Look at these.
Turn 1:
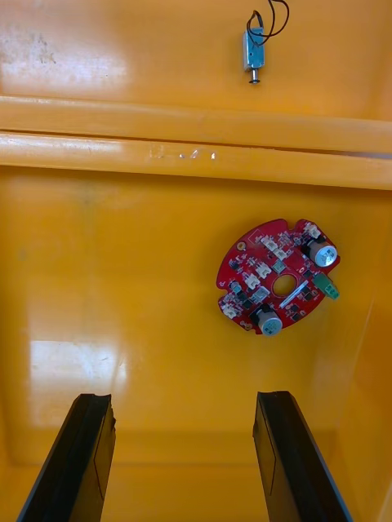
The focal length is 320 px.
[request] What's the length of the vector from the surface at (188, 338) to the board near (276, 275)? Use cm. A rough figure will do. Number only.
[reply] 9
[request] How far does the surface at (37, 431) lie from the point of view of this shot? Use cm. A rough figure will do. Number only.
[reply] 28
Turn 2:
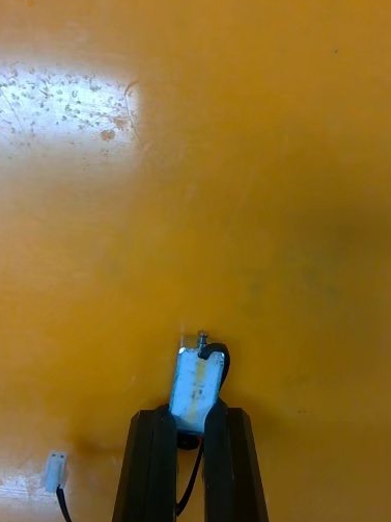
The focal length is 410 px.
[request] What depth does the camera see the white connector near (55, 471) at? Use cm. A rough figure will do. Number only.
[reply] 11
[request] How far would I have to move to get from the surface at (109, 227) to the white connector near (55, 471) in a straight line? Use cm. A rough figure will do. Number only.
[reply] 6
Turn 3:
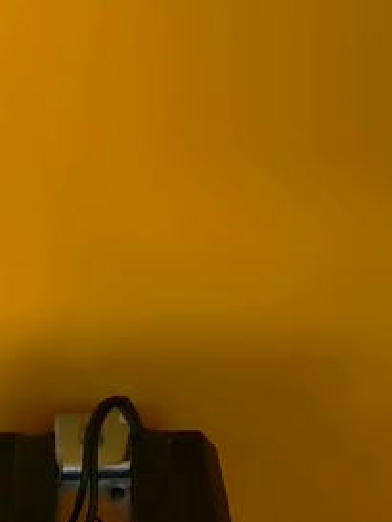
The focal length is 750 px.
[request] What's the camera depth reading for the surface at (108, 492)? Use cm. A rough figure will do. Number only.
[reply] 10
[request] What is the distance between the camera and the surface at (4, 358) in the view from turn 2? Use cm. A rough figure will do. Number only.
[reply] 11
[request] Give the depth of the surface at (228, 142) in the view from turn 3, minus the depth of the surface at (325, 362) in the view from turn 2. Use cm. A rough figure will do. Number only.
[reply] -2
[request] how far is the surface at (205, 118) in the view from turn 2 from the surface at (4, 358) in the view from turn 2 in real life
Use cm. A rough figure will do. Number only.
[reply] 8
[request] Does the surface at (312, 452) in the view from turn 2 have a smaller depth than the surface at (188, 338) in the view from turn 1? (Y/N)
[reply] Y.
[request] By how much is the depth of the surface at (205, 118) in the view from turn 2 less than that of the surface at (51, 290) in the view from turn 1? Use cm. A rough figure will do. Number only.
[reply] 14
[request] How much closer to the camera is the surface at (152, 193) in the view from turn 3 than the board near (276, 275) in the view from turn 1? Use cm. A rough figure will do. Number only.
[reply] 14
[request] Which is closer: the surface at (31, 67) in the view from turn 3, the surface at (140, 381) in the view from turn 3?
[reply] surface at (31, 67) in the view from turn 3
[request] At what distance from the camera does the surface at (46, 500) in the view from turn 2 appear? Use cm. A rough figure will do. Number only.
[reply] 11
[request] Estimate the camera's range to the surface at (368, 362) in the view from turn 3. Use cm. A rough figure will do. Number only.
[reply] 10
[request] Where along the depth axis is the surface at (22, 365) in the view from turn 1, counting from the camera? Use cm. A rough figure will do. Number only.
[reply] 26
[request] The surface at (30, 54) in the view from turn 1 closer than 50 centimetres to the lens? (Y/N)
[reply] Y.
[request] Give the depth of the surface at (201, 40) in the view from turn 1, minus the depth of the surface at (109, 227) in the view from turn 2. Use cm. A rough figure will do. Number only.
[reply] 9
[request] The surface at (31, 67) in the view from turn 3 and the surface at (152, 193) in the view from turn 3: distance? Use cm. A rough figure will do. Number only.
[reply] 2
